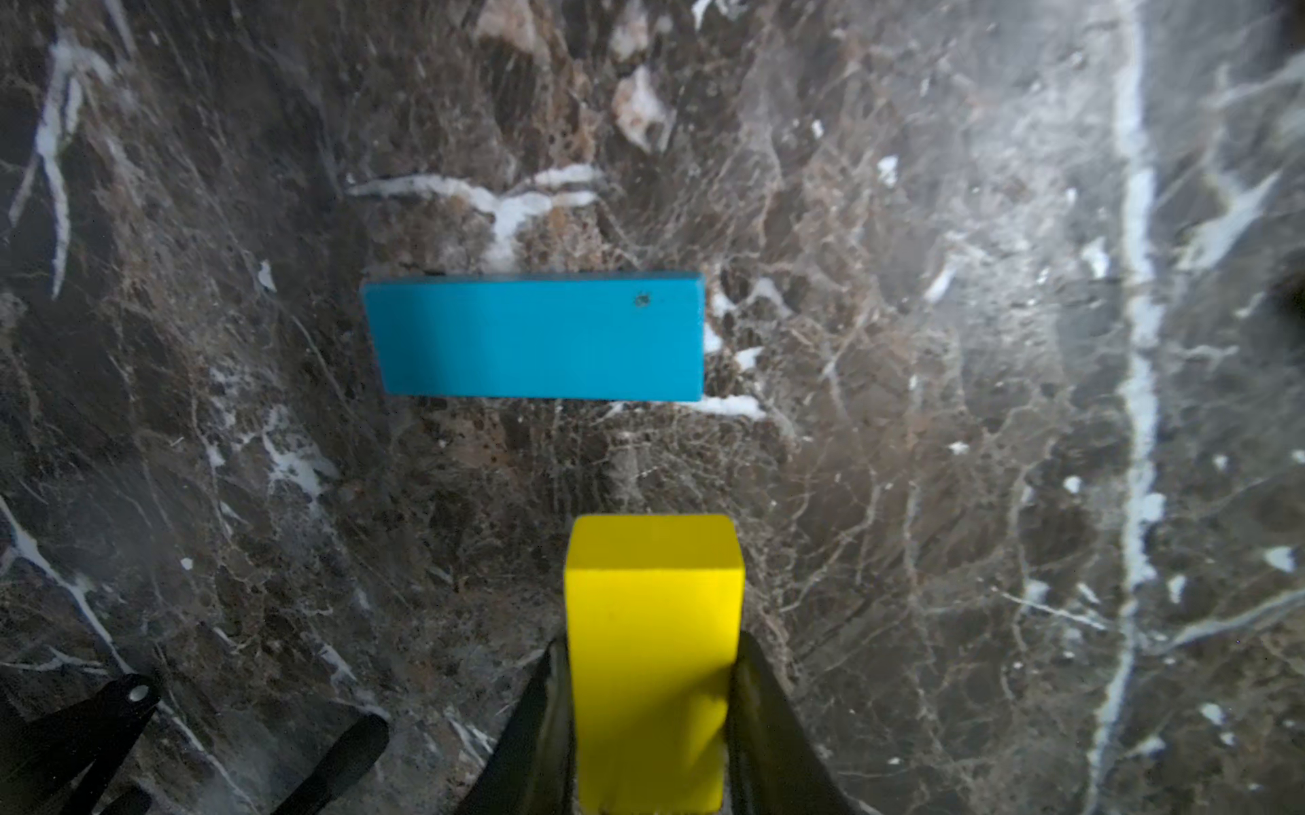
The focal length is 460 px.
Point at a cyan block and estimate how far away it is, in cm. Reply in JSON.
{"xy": [542, 338], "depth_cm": 11.8}
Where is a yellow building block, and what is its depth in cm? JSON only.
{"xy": [652, 636], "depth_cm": 7.9}
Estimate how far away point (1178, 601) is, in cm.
13.0
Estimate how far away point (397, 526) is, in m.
0.166
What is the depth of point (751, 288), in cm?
11.9
